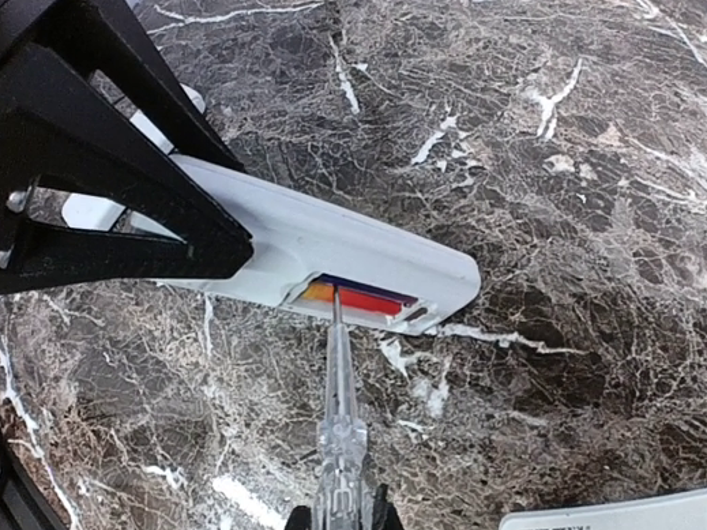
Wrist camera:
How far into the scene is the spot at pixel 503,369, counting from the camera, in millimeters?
196 millimeters.
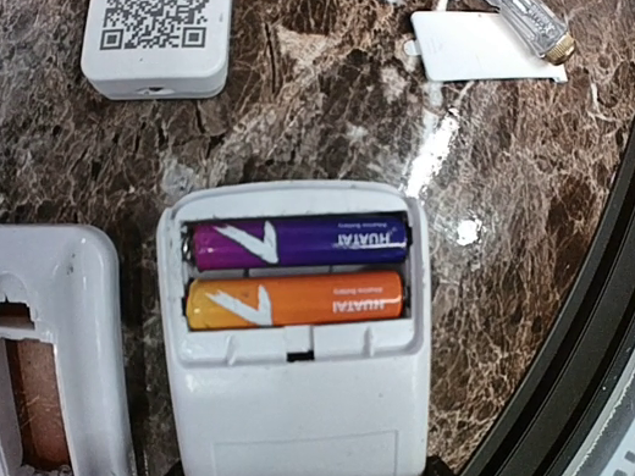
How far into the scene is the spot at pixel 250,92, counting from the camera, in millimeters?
110 millimeters.
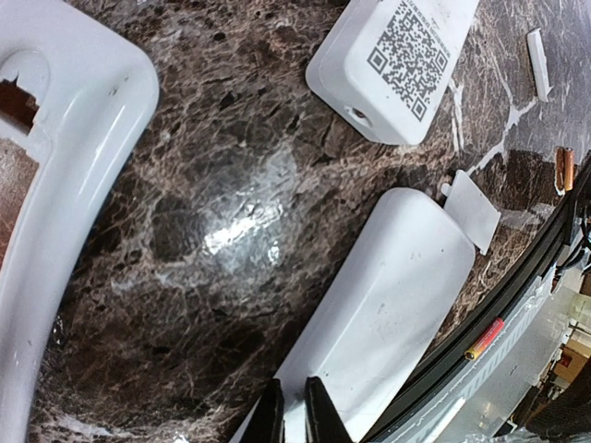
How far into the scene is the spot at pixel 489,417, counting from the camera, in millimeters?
325 millimeters.
